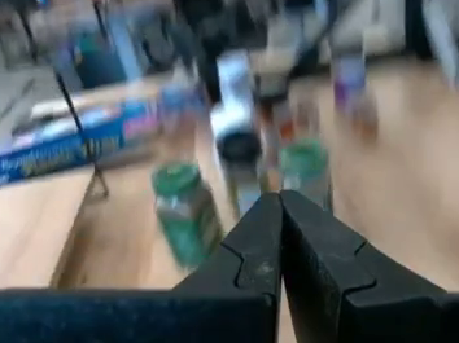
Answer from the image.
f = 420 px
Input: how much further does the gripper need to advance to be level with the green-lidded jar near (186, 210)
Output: Estimated 22.7 cm.
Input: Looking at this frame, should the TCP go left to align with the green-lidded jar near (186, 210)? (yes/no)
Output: Yes
